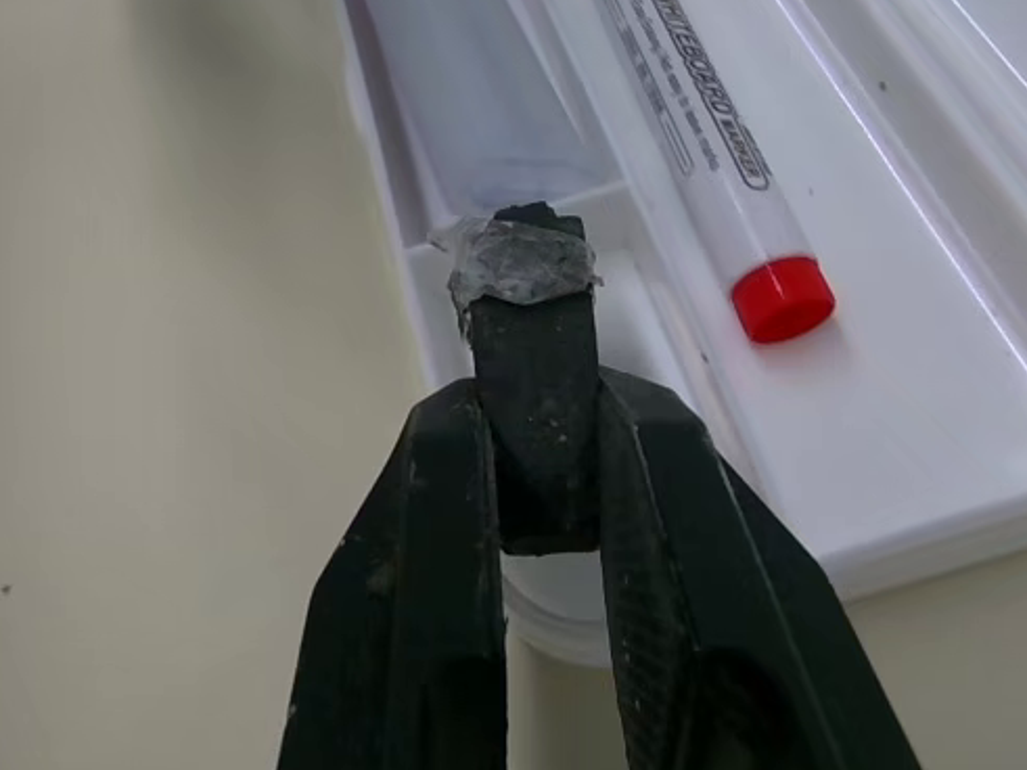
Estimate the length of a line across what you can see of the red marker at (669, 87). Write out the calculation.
Actual size ≈ 1.3 cm
Edge pixels: (642, 101), (711, 67)
Size in the image = √((711 - 642)² + (101 - 67)²) = 77 px
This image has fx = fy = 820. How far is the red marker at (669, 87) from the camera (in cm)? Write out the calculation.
Depth = focal length · actual size / size in the image = 820 · 1.3 / 77 = 13.8 cm
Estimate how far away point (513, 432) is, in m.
0.087
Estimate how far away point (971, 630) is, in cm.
10.6
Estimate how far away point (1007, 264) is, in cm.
12.4
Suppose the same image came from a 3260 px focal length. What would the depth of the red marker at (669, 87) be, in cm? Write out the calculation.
Depth = focal length · actual size / size in the image = 3260 · 1.3 / 77 = 55.0 cm
